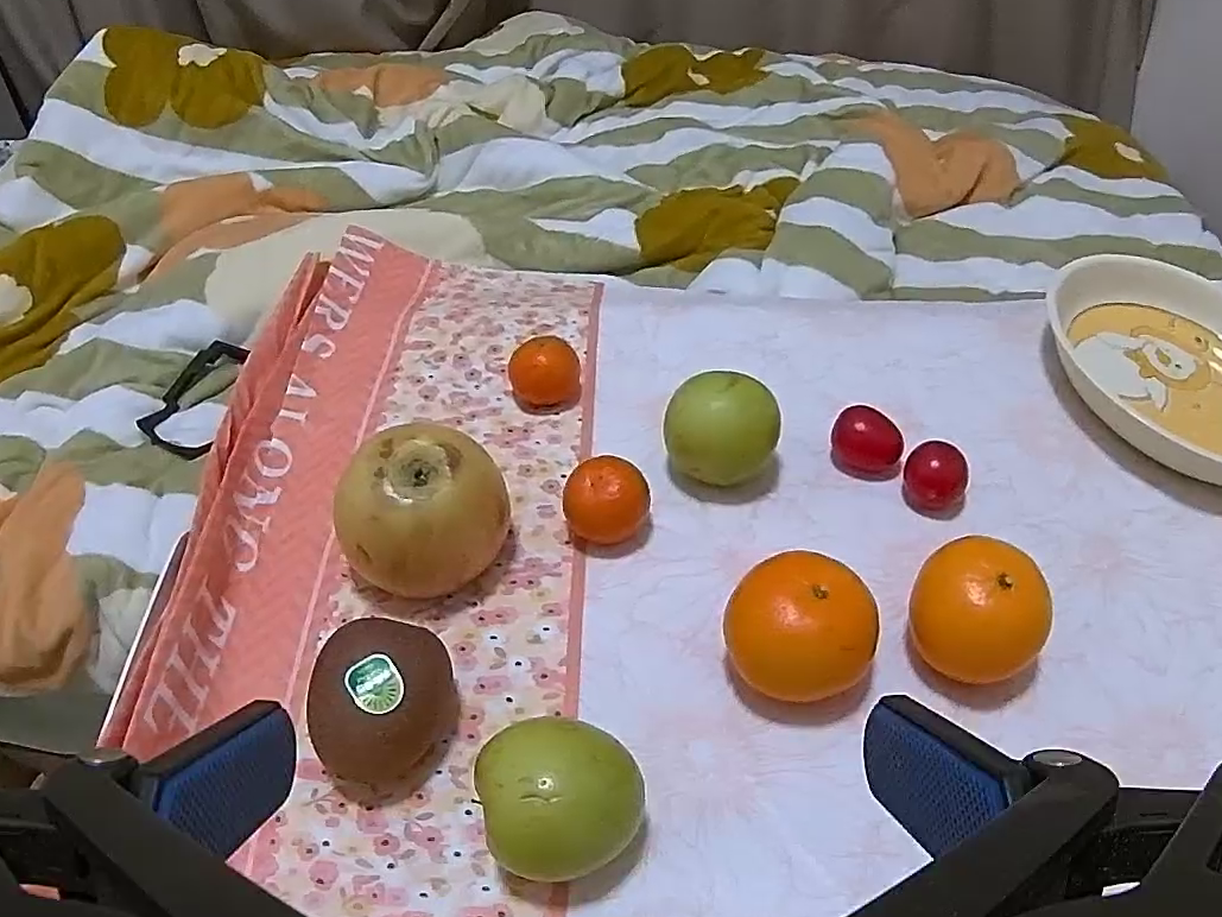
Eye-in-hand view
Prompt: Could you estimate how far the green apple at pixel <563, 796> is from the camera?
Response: Approximately 25.8 centimetres.

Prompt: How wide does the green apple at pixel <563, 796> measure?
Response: About 5.1 centimetres.

